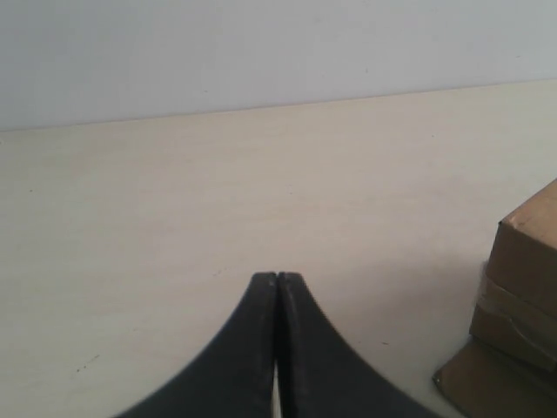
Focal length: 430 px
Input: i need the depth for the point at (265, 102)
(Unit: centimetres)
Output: 67 centimetres
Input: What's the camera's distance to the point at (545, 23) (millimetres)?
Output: 651 millimetres
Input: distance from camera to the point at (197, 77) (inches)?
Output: 25 inches
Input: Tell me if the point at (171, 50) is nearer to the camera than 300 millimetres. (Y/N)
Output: N
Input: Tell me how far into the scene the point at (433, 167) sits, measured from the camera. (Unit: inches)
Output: 20 inches
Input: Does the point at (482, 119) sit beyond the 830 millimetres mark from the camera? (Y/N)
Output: N
